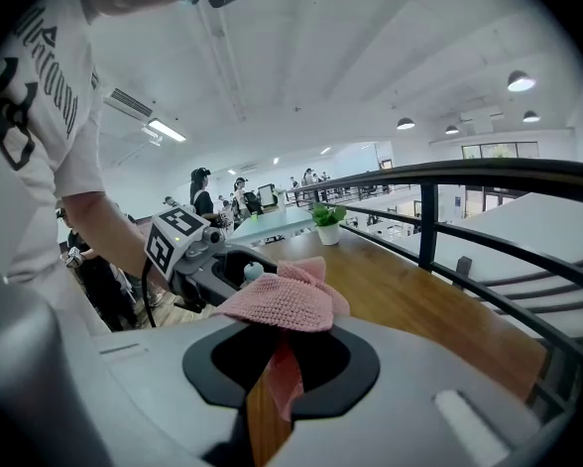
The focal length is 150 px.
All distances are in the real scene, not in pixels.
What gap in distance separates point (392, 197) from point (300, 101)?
168.87 inches

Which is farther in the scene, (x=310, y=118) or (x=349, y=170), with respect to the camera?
(x=349, y=170)

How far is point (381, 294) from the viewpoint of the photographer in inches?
12.93

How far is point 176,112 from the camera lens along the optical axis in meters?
2.16

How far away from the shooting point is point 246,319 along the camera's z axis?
80 mm

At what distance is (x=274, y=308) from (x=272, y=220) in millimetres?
1467

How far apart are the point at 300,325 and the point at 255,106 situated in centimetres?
454.1

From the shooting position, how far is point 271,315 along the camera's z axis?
0.08 m

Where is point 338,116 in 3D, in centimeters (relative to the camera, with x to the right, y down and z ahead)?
(143.8, -351.1, 373.0)

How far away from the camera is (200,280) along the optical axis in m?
0.15

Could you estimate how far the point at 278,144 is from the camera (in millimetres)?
3884

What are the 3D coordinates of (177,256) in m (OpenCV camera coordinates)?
(-0.137, 0.028, 0.153)

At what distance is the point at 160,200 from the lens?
127.43 inches

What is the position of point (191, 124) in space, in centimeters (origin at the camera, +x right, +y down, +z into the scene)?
(-245.9, -273.1, 279.5)

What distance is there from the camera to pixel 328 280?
0.45 metres

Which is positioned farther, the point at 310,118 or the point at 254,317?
the point at 310,118

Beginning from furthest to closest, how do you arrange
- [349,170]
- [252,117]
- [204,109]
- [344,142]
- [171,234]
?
[349,170], [344,142], [252,117], [204,109], [171,234]

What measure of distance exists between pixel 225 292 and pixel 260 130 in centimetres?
458.0

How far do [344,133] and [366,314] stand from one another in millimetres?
5177

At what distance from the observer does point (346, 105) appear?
3.57m

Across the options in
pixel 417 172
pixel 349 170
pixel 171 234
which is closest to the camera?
pixel 171 234

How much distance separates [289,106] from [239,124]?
145.2 centimetres

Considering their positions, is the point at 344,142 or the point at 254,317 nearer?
the point at 254,317
